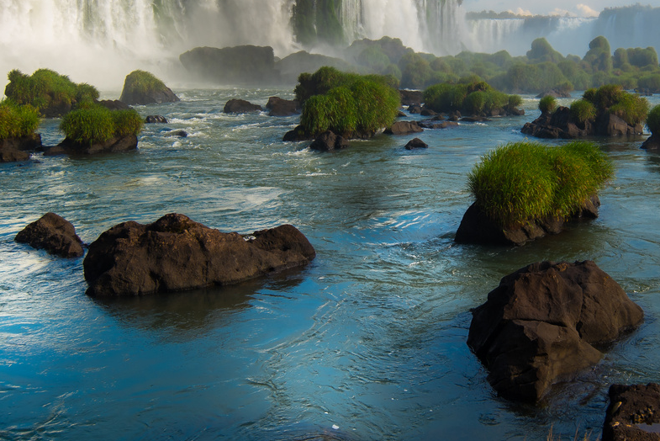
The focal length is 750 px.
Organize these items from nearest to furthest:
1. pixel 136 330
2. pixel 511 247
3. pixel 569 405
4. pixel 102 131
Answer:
1. pixel 569 405
2. pixel 136 330
3. pixel 511 247
4. pixel 102 131

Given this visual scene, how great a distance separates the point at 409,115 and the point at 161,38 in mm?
34950

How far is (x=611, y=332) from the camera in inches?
365

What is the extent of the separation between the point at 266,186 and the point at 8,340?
11.5 meters

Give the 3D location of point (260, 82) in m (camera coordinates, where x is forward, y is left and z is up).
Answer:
(70.92, 6.28, 12.90)

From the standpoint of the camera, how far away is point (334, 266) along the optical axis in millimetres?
13490

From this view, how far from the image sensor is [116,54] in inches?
2496

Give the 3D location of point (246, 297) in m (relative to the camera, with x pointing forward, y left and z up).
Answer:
(11.97, 1.22, -1.16)

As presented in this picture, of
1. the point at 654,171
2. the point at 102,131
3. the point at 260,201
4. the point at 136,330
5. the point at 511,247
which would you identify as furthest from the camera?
the point at 102,131

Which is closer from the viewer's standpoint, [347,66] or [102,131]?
[102,131]

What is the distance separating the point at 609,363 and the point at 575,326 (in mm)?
636

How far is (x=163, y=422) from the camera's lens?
802cm

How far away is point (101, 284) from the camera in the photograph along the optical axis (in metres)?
12.1

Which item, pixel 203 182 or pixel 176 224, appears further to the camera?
pixel 203 182

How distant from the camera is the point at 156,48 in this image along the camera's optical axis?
69.9m

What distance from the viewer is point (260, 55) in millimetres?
70374

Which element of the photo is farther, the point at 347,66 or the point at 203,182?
the point at 347,66

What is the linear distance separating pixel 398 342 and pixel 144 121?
88.5 ft

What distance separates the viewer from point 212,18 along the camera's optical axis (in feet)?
248

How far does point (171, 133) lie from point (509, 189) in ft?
71.7

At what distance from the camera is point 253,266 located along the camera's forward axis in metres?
12.9

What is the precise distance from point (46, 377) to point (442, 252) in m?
7.27

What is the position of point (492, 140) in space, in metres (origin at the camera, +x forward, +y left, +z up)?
(31.70, -7.07, 3.46)
